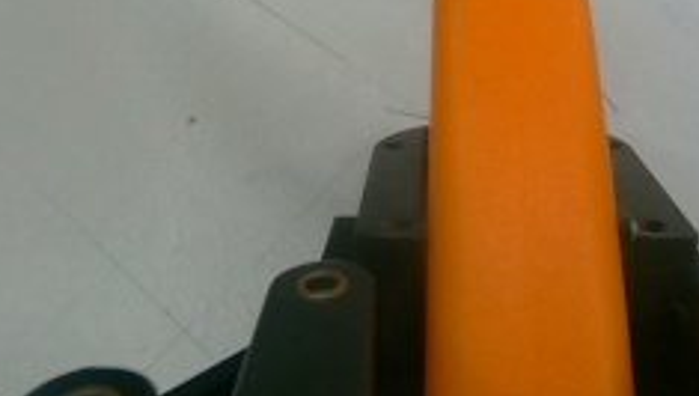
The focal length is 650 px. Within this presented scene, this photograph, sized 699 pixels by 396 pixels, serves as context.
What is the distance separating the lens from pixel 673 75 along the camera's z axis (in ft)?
0.645

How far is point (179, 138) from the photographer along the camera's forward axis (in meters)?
0.210

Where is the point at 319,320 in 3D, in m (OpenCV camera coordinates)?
(-0.003, 0.012, 0.068)

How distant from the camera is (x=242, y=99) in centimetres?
21.4

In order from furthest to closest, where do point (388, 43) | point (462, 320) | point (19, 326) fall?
point (388, 43)
point (19, 326)
point (462, 320)

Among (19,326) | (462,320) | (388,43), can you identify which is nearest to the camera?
(462,320)

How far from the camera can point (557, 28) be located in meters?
0.084

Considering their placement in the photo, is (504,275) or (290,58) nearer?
(504,275)

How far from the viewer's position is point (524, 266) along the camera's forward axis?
0.239ft

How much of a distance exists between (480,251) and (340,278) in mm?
16

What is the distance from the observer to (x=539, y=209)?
0.247 ft

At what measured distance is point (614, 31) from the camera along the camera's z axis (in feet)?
0.680

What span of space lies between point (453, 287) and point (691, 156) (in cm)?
14.4

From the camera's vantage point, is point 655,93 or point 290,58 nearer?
point 655,93

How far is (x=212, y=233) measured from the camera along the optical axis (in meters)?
0.194

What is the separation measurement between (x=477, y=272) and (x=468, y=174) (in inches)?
0.49

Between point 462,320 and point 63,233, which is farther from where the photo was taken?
point 63,233

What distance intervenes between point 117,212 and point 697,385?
0.170 m

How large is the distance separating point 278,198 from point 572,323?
135 millimetres

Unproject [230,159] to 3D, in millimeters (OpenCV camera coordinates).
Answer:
(-35, -12, 204)

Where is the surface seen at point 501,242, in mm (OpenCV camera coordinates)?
(18, 5, 75)

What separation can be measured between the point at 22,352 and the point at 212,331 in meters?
0.050

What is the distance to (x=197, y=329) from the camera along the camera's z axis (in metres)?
0.182
